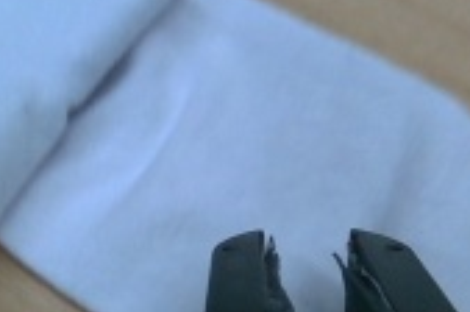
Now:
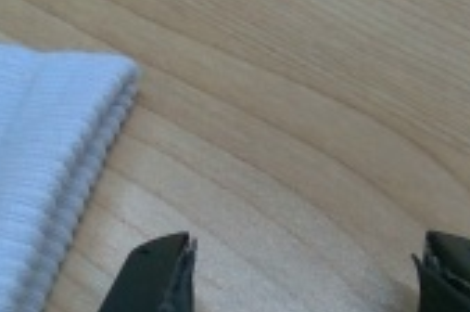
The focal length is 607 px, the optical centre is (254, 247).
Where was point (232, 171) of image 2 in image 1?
out of view
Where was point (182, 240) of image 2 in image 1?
on the gripper
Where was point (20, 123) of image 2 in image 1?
out of view
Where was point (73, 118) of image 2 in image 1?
out of view
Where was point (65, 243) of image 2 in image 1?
out of view
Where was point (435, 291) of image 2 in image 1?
on the gripper
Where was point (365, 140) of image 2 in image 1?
out of view
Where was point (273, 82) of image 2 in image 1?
out of view
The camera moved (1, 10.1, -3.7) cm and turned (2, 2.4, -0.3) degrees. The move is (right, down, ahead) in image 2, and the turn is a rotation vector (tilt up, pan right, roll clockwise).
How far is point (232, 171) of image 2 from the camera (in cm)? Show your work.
Same point in image 1: out of view, so can't triangulate
Estimated depth ≈ 12.8 cm
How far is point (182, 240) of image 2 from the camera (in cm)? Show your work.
Same point in image 1: it moves with the camera, so can't triangulate
Estimated depth ≈ 9.2 cm
